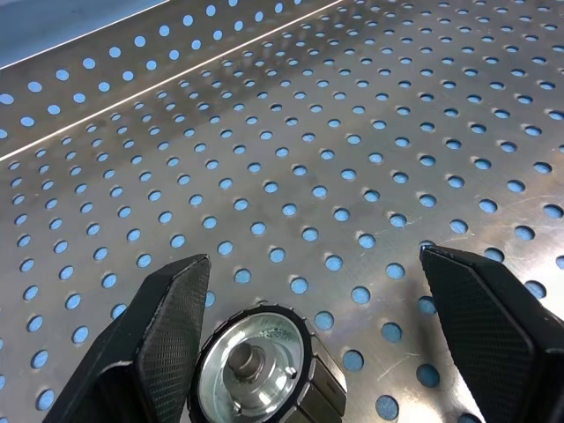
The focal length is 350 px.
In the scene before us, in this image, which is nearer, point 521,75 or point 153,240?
point 153,240

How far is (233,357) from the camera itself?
88 mm

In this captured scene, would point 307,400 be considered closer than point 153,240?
Yes

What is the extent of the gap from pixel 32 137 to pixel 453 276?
0.247 m

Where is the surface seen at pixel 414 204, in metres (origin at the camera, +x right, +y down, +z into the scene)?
(0.056, -0.003, 0.146)

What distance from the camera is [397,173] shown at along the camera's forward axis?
15.8cm

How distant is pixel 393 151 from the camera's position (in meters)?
0.166

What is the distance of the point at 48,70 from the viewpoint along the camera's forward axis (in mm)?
204

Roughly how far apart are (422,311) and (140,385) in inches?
3.64

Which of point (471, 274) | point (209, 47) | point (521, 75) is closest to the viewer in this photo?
point (471, 274)

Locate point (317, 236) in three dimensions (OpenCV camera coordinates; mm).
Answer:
(15, 10, 145)

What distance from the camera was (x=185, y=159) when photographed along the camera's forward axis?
18.6 cm

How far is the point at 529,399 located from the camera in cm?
6.1

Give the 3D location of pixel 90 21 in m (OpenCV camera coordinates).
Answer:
(-0.113, -0.113, 0.203)

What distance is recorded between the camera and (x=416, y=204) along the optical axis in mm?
146

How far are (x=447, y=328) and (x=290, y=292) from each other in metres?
0.058

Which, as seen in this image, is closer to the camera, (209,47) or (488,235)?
(488,235)

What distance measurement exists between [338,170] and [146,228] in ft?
0.308

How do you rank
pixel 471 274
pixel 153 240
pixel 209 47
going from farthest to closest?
pixel 209 47, pixel 153 240, pixel 471 274

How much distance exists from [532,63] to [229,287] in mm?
201

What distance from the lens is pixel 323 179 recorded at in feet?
0.532

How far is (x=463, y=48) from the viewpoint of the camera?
0.681 ft

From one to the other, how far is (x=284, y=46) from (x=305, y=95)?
0.191 feet
